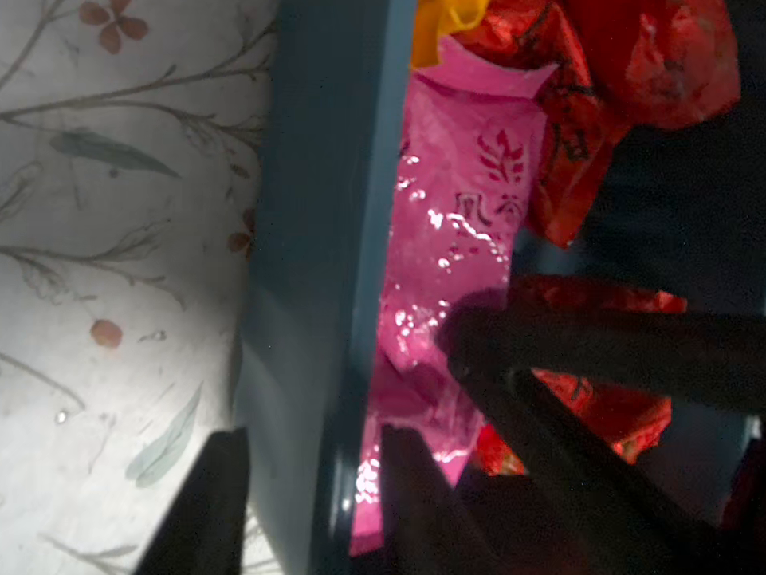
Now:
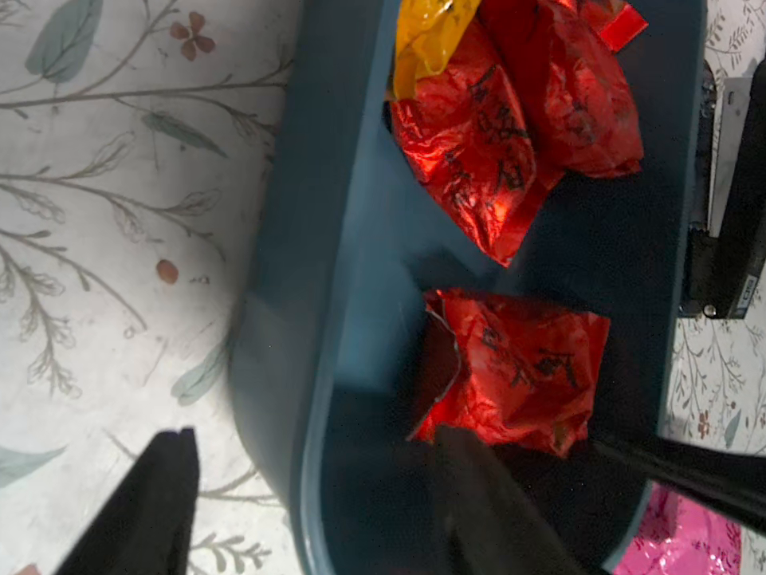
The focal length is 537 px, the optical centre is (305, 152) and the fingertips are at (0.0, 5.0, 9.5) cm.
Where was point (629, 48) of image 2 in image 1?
out of view
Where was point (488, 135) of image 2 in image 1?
[539, 96]
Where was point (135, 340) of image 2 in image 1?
[71, 423]
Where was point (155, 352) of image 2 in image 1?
[100, 433]
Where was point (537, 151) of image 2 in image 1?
[607, 112]
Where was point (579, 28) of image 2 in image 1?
out of view
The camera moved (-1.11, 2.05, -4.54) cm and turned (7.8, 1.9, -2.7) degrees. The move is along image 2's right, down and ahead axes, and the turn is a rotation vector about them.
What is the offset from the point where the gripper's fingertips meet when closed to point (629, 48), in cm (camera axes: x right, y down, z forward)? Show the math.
Same point in image 1: out of view, so can't triangulate
Depth by eye ≈ 22.7 cm
Right of the camera ≈ 13.7 cm
Down from the camera ≈ -4.1 cm
Offset = (right, down, depth) − fingertips = (13.7, -4.1, 22.7) − (0.0, 5.0, 9.5) = (13.7, -9.1, 13.2) cm
Between the fingers? no
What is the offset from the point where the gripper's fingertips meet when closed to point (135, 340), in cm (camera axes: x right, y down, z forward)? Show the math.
Same point in image 1: (71, 423)
Lens distortion: small
Without the rotation = (71, 423) rotated by (-7.8, -1.9, 2.7) degrees = (13, 514)
Parallax in y = 514 − 340 = 174 px
Pixels from centre = 514 − 152 = 362 px
Depth = (focal length × move down − pixels from centre × move ahead) / parallax = (537 × 2.05 − 362 × (-4.54)) / 174 = (1100.85 − (-1643.48)) / 174 = 2744.33 / 174 = 15.8 cm
Right of the camera ≈ -5.0 cm
Down from the camera ≈ 5.1 cm
Offset = (right, down, depth) − fingertips = (-5.0, 5.1, 15.8) − (0.0, 5.0, 9.5) = (-5.0, 0.1, 6.3) cm
Between the fingers? no
